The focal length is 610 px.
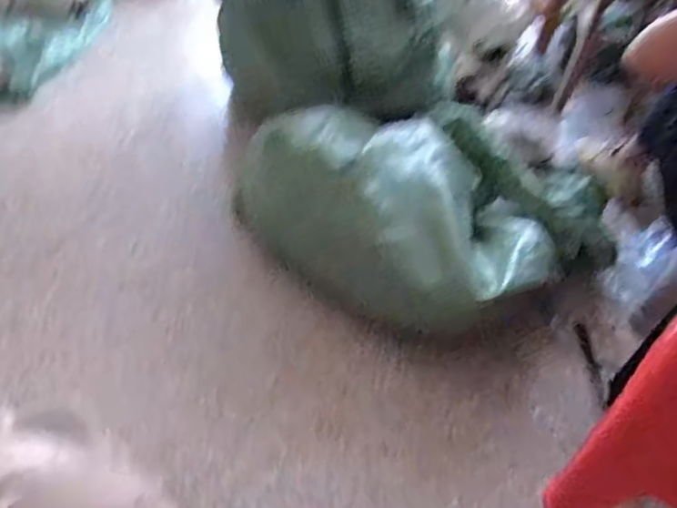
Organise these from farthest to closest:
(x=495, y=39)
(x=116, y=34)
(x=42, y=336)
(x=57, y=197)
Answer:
(x=116, y=34) > (x=495, y=39) > (x=57, y=197) > (x=42, y=336)

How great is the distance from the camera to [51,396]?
1057mm

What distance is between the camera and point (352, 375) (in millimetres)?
1091

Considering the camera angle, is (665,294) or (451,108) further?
(451,108)

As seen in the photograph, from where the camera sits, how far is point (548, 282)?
3.875 feet

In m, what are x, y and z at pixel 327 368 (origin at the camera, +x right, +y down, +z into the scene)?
(-0.020, 0.205, 1.100)

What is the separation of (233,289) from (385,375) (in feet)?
1.169

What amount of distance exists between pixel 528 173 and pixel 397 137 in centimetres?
29.5

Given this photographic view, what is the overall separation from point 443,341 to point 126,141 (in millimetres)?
967

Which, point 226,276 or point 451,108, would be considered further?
point 451,108

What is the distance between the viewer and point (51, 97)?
166.9 centimetres

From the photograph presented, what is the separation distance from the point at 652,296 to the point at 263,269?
76.7cm

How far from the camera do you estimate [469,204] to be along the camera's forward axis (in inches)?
49.01

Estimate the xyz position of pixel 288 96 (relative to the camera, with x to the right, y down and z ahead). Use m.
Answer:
(-0.117, -0.372, 1.439)

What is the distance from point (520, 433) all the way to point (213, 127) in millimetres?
1067

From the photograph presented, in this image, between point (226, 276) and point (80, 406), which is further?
point (226, 276)

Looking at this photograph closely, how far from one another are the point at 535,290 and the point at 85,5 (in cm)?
169.1

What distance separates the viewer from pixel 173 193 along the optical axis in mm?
1421

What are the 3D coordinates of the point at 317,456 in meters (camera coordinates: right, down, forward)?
(-0.035, 0.329, 0.993)

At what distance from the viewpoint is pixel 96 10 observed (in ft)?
6.504

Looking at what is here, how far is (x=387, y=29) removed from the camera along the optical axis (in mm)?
1265

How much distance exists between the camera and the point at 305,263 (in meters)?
1.235

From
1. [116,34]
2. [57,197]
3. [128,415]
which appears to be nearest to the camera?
[128,415]
